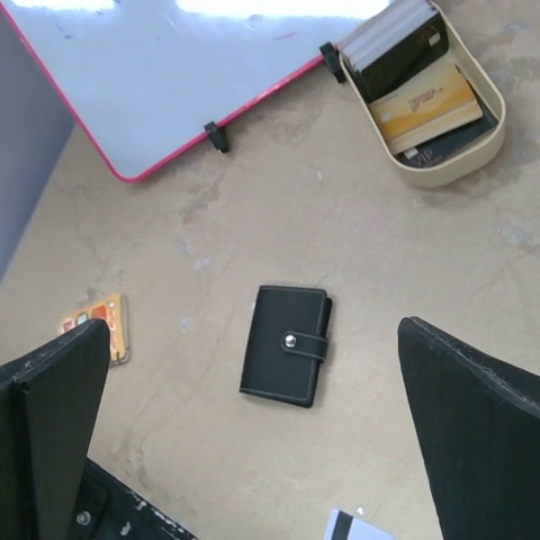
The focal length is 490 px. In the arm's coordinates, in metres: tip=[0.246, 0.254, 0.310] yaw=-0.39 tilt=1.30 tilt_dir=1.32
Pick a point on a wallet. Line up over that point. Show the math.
Wallet: at (286, 349)
Spot straight below the gripper: (423, 415)
Error right in the picture ≈ -0.110 m
Error up in the picture ≈ 0.063 m
Picture right, in the arm's axes = (cos(yaw), sin(yaw)) = (cos(-0.39), sin(-0.39)) = (0.925, -0.380)
Picture up, in the arm's axes = (-sin(yaw), cos(yaw)) = (0.380, 0.925)
Move = error right × picture right + error up × picture up = -0.110 × (0.925, -0.380) + 0.063 × (0.380, 0.925) = (-0.078, 0.100) m
Target = tip + move = (0.246, 0.254) + (-0.078, 0.100) = (0.168, 0.354) m
Length of the move = √((-0.078)² + 0.100²) = 0.127 m
Already lined up (within 0.02 m)? 0.127 ≥ 0.02, so no
